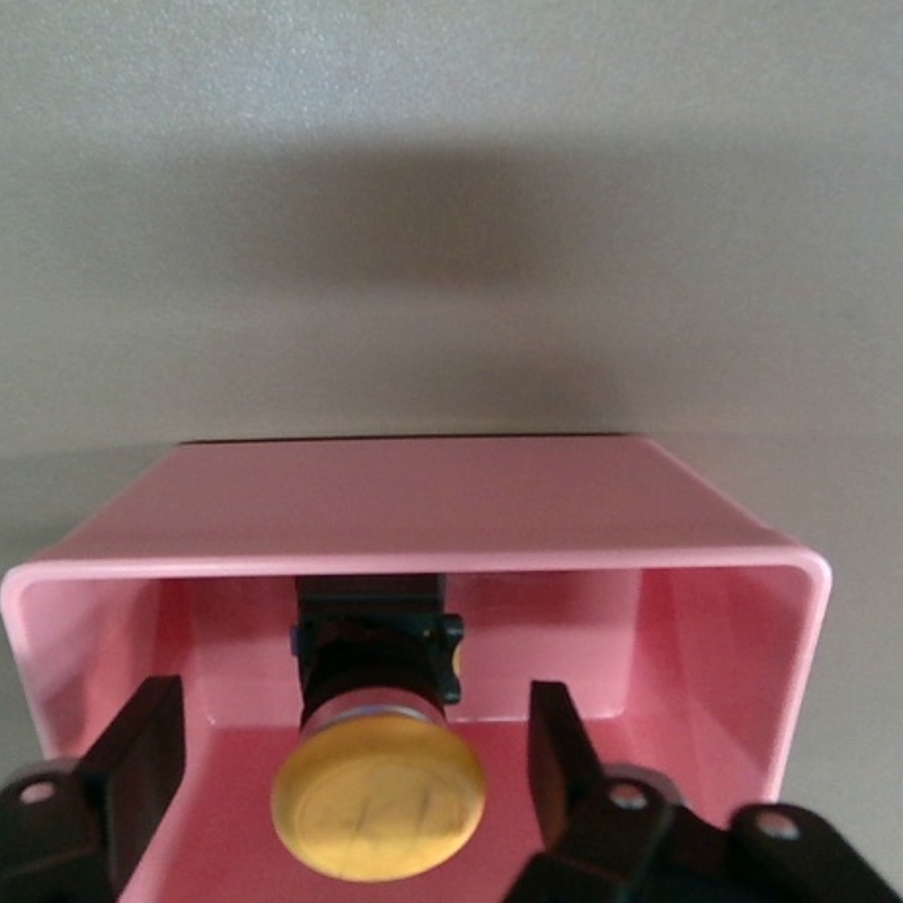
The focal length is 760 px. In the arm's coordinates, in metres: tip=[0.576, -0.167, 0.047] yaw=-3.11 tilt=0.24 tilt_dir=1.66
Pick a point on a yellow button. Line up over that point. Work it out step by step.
Yellow button: at (378, 796)
Spot straight below the gripper: (361, 712)
Error right in the picture ≈ 0.004 m
Error up in the picture ≈ 0.008 m (as if seen from straight overhead; perspective puts the point's pixel below the landing spot)
Picture right, in the arm's axes = (cos(yaw), sin(yaw)) = (cos(-3.11), sin(-3.11)) = (-1.000, -0.032)
Picture up, in the arm's axes = (-sin(yaw), cos(yaw)) = (0.032, -1.000)
Move = error right × picture right + error up × picture up = 0.004 × (-1.000, -0.032) + 0.008 × (0.032, -1.000) = (-0.004, -0.008) m
Goal = tip + move = (0.576, -0.167) + (-0.004, -0.008) = (0.572, -0.175) m
Length of the move = √((-0.004)² + (-0.008)²) = 0.009 m
Lined up already (within 0.02 m)? 0.009 < 0.02, so yes
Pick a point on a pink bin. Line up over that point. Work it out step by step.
Pink bin: at (622, 540)
Spot straight below the gripper: (361, 712)
Error right in the picture ≈ 0.050 m
Error up in the picture ≈ 0.047 m
Picture right, in the arm's axes = (cos(yaw), sin(yaw)) = (cos(-3.11), sin(-3.11)) = (-1.000, -0.032)
Picture up, in the arm's axes = (-sin(yaw), cos(yaw)) = (0.032, -1.000)
Move = error right × picture right + error up × picture up = 0.050 × (-1.000, -0.032) + 0.047 × (0.032, -1.000) = (-0.048, -0.049) m
Goal = tip + move = (0.576, -0.167) + (-0.048, -0.049) = (0.528, -0.216) m
Length of the move = √((-0.048)² + (-0.049)²) = 0.069 m
Lined up already (within 0.02 m)? 0.069 ≥ 0.02, so no
